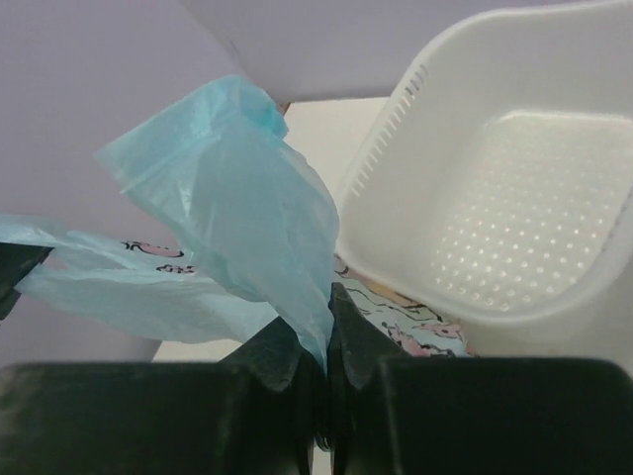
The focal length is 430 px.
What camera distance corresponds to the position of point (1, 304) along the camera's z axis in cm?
35.4

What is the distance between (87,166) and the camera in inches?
28.16

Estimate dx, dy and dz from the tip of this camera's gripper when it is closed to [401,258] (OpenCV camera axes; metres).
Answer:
(0.106, 0.009, 0.394)

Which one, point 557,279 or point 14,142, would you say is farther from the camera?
point 14,142

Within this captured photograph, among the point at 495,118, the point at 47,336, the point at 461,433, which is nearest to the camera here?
the point at 461,433

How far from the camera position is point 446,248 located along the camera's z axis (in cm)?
54.4

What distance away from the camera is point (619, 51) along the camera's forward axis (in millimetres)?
414

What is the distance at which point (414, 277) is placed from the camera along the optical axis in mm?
539

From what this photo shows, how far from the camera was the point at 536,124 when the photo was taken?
21.41 inches

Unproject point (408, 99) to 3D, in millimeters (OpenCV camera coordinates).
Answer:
(112, -167, 515)

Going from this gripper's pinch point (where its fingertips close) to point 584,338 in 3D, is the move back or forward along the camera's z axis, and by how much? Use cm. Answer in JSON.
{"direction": "forward", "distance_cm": 26.0}

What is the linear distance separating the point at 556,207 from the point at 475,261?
0.110 meters

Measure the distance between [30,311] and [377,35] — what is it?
2.259 feet

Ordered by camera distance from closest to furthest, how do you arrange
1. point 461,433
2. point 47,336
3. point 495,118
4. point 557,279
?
1. point 461,433
2. point 557,279
3. point 495,118
4. point 47,336

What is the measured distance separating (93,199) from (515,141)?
0.663m

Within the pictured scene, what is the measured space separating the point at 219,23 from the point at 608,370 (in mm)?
877

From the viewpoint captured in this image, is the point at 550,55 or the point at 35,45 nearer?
the point at 550,55

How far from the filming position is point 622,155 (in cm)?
46.2

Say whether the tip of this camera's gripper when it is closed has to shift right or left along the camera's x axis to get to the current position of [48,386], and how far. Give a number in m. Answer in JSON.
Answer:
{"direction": "left", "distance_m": 0.022}

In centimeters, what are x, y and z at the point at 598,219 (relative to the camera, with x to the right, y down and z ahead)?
(30.5, -2.0, 44.9)

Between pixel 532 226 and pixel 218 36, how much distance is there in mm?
664

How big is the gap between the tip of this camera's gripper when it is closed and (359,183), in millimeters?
360

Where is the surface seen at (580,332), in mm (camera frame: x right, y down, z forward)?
(261, 95, 413)

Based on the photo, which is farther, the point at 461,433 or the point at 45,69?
the point at 45,69

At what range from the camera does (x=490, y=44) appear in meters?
0.493

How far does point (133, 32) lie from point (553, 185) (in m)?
0.696

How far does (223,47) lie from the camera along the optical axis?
2.779ft
